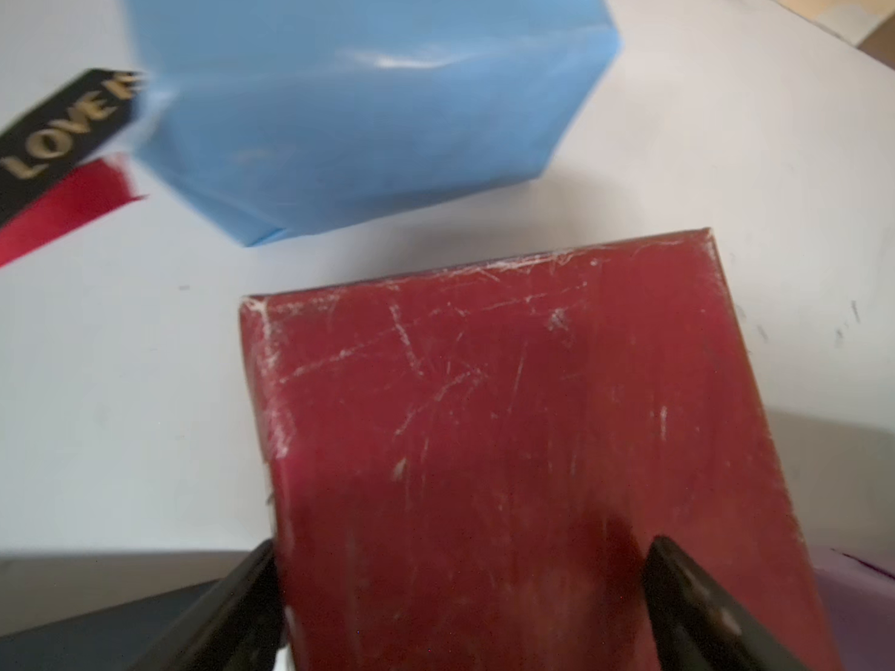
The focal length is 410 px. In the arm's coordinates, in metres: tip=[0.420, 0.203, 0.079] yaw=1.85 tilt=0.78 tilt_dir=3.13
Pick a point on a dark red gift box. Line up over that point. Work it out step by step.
Dark red gift box: pixel (499, 448)
Going straight down, the gripper lands at: (463, 563)
Error right in the image ≈ 0.004 m
Error up in the image ≈ 0.024 m
Image right, in the arm's axes = (cos(yaw), sin(yaw)) = (cos(1.85), sin(1.85)) = (-0.276, 0.961)
Image up, in the arm's axes = (-sin(yaw), cos(yaw)) = (-0.961, -0.276)
Move = error right * image right + error up * image up = 0.004 * (-0.276, 0.961) + 0.024 * (-0.961, -0.276) = (-0.024, -0.003) m
New position = tip + move = (0.420, 0.203) + (-0.024, -0.003) = (0.396, 0.200) m
Distance to move = sqrt((-0.024)^2 + (-0.003)^2) = 0.024 m
Already lined up (within 0.02 m)? 0.024 >= 0.02, so no
